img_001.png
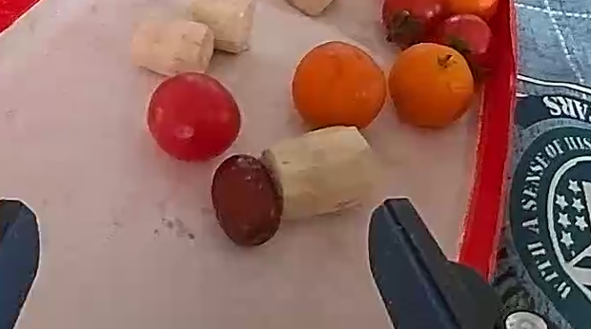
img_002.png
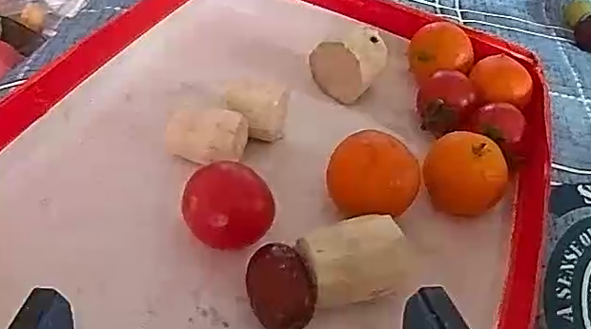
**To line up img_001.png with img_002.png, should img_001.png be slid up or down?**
down

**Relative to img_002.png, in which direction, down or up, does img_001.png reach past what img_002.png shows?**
down

